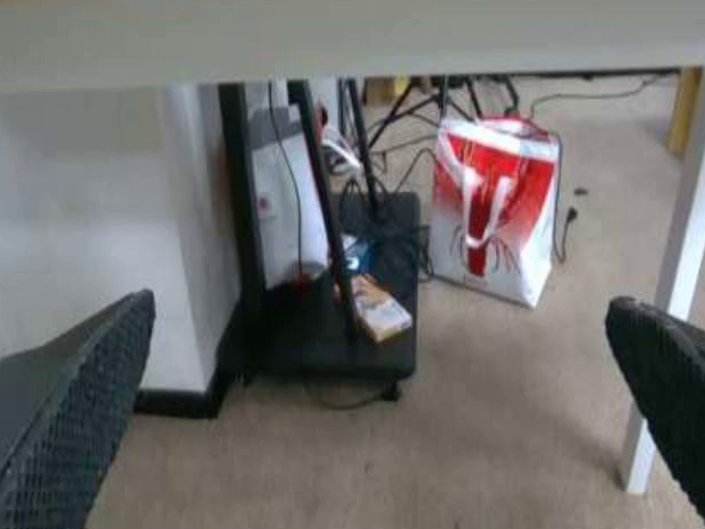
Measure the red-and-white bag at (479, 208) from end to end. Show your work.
Actual span: about 29.7 cm
Edges: (431, 205), (558, 214)
Apparent span = sqrt((558 - 431)^2 + (214 - 205)^2) = 127 px
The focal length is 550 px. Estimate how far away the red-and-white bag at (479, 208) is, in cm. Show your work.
Distance = focal length * actual span / apparent span = 550 * 29.7 / 127 = 128.6 cm
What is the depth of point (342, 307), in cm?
113.2
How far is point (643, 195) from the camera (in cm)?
171.1
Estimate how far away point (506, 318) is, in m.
1.300
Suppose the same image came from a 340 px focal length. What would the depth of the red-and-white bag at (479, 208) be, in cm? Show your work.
Distance = focal length * actual span / apparent span = 340 * 29.7 / 127 = 79.5 cm
